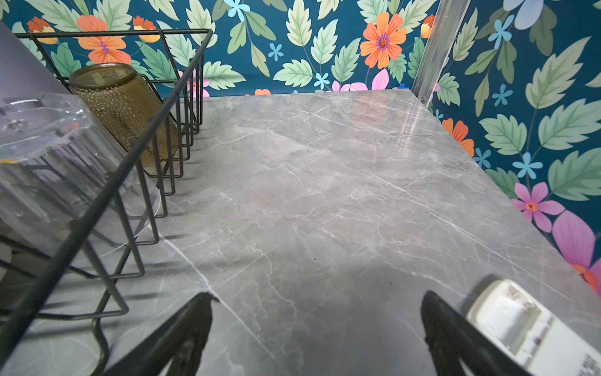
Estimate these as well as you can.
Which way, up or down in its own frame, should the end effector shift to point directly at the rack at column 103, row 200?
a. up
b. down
a.

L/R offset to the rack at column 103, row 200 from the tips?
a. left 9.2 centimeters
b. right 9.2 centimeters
a.

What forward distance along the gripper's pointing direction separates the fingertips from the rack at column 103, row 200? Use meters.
0.019 meters

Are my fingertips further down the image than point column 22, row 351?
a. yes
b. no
b.

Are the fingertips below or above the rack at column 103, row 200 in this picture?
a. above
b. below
b.

